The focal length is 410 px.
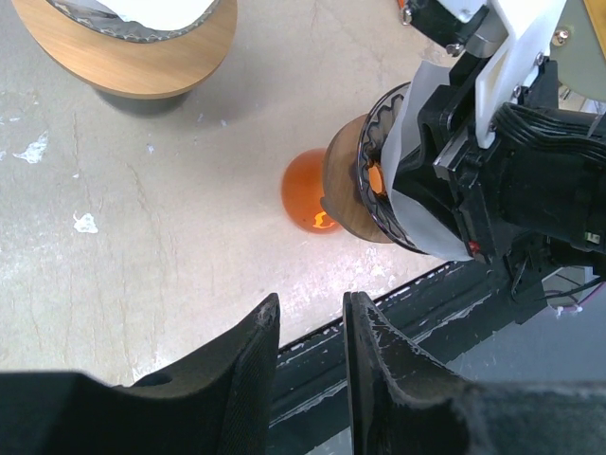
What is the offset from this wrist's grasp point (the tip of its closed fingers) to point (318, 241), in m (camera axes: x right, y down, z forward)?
(0.011, -0.012, 0.289)

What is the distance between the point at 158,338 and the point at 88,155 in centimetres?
17.2

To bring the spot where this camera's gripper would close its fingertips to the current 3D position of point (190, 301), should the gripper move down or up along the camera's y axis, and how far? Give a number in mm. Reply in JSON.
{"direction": "down", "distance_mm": 44}

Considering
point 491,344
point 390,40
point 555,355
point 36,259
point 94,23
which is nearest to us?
point 94,23

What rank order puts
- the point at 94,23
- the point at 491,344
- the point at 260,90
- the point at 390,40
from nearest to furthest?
1. the point at 94,23
2. the point at 260,90
3. the point at 390,40
4. the point at 491,344

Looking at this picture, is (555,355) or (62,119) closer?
(62,119)

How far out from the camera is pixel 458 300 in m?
0.492

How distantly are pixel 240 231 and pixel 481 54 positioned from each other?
0.305m

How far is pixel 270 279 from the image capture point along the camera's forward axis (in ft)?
1.377

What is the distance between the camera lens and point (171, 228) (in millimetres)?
389

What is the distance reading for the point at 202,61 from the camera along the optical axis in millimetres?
258

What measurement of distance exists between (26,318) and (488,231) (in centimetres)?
36.2

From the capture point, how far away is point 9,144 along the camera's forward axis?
349 millimetres

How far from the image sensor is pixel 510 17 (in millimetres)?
126

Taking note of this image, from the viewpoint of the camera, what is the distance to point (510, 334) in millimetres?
518

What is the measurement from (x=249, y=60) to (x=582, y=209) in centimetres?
34.6

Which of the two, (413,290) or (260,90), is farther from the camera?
(413,290)

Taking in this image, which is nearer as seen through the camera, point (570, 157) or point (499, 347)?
point (570, 157)

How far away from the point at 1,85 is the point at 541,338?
2.162 feet

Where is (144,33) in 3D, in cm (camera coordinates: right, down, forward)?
(-7.2, -8.9, 19.4)

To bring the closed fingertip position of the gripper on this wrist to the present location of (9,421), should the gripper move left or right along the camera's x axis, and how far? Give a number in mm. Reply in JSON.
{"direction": "left", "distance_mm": 30}

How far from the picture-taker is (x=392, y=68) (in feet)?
1.534

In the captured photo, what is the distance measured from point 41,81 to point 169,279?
195 millimetres

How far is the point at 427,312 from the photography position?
0.478 meters

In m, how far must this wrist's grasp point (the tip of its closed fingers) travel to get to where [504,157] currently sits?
0.104

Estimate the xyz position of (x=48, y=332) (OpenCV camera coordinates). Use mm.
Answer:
(-211, 88, 357)

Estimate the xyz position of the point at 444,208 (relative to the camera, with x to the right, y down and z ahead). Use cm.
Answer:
(7.5, -1.0, 20.9)
